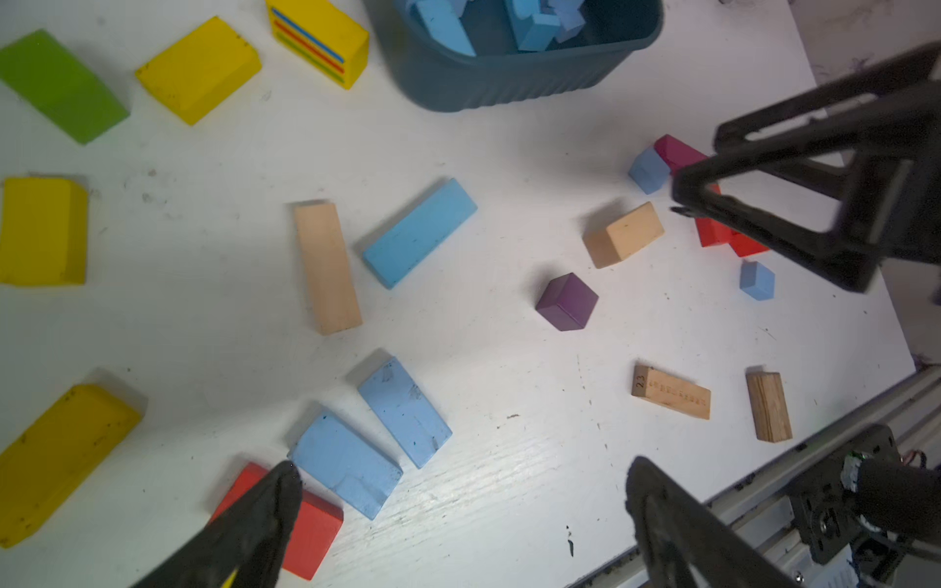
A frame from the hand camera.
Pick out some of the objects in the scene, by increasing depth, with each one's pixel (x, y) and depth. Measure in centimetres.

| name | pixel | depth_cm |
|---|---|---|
| red block | [318, 521] | 17.8 |
| blue block | [333, 453] | 18.6 |
| yellow block | [192, 77] | 19.4 |
| wooden block | [332, 293] | 20.1 |
| blue block | [390, 392] | 20.2 |
| yellow block | [316, 31] | 21.2 |
| dark blue plastic bin | [436, 77] | 21.3 |
| blue block | [396, 253] | 21.9 |
| purple cube | [566, 302] | 24.0 |
| blue block | [439, 17] | 24.1 |
| wooden block | [653, 385] | 27.3 |
| wooden block | [631, 232] | 27.3 |
| blue block | [649, 170] | 31.5 |
| wooden block | [771, 417] | 31.6 |

